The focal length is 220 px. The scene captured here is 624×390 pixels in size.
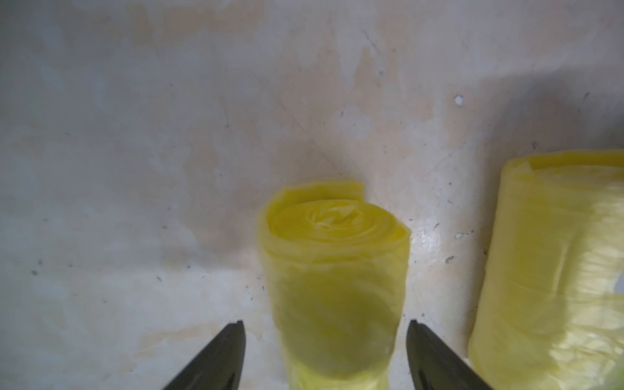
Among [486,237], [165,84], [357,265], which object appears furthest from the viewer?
[486,237]

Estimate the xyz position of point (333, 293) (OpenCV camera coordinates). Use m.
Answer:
(0.004, 0.025, 0.066)

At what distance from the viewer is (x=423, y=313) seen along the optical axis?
0.448ft

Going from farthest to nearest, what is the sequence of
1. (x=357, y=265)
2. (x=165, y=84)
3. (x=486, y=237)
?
(x=486, y=237) > (x=165, y=84) > (x=357, y=265)

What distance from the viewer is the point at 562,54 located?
0.295ft

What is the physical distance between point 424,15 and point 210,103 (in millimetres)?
88

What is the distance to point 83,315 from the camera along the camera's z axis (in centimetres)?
11.9

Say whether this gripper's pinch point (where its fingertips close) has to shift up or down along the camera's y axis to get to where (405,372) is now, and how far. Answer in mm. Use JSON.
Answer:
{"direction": "down", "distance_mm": 60}

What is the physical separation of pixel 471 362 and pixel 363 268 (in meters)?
0.126

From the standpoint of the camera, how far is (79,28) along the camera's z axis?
77mm

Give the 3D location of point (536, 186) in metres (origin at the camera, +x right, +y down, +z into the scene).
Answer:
(0.080, -0.007, 0.081)

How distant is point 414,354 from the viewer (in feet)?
0.281

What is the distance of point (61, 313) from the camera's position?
0.118 m

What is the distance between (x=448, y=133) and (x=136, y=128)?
133mm

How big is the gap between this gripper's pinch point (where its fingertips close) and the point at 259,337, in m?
0.059

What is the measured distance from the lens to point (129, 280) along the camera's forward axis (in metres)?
0.113

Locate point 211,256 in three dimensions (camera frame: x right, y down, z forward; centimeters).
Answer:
(-5.6, 2.4, 11.2)

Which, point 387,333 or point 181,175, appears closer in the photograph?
point 387,333

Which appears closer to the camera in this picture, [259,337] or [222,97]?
[222,97]

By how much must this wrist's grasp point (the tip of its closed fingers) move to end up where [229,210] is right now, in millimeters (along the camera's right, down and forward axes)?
(-43, -49, 9)

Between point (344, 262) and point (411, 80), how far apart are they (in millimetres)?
75

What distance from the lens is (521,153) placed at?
10.4 cm

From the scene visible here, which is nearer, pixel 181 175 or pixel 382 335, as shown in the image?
pixel 382 335

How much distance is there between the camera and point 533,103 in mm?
96

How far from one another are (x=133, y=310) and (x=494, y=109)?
0.204m

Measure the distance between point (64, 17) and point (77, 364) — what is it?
17.0cm

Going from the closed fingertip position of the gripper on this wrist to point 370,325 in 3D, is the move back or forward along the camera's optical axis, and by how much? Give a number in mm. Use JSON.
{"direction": "back", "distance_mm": 24}
